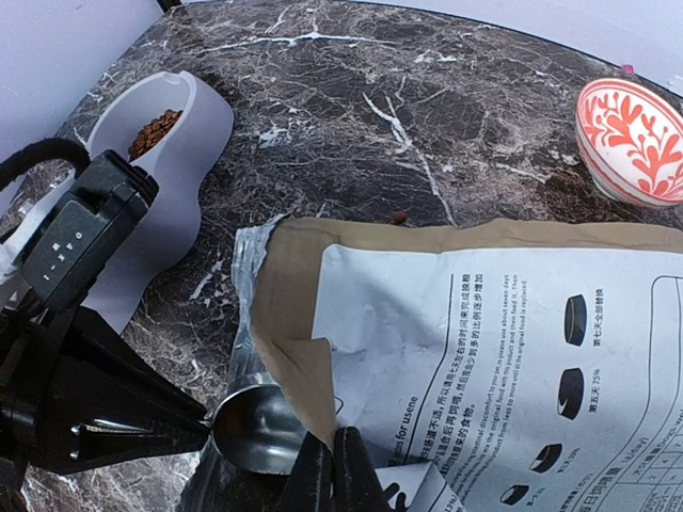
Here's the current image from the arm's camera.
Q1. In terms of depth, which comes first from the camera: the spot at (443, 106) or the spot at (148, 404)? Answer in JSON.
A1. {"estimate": "spot at (148, 404)"}

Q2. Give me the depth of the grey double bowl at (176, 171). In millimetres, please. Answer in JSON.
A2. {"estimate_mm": 284}

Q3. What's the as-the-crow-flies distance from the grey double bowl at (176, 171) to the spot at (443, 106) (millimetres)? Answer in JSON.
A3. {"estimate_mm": 238}

